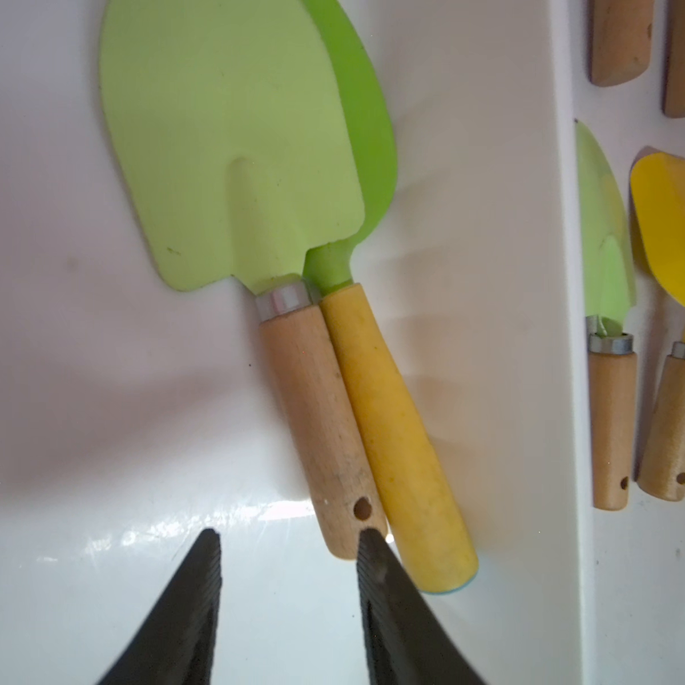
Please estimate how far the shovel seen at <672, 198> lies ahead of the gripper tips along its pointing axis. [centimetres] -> 15.8
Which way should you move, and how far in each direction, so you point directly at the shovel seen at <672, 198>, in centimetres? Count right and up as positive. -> 21.3, 5.7
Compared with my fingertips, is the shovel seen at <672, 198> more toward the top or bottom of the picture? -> top
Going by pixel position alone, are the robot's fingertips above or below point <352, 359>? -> below
